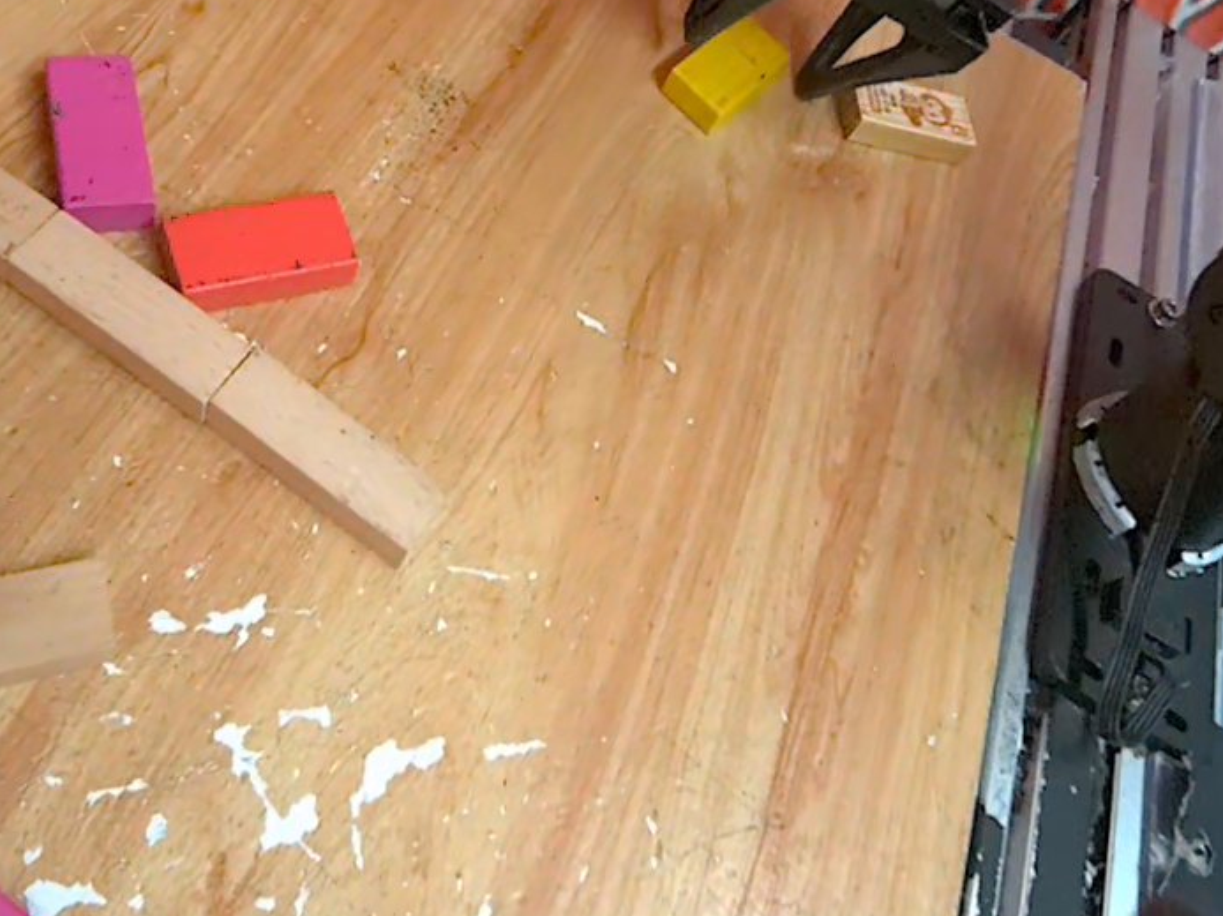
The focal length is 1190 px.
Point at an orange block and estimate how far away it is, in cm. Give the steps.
Position in the image: (277, 247)
Opposite edges: (176, 267), (349, 235)
Size in pixels = √((349 - 176)² + (267 - 235)²) = 176 px
True size ≈ 5.9 cm
Depth = focal length · true size / size in pixels = 1190 · 5.9 / 176 = 39.9 cm
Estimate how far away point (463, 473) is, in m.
0.395
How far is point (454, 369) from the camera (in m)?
0.415
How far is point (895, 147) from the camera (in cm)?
54.7
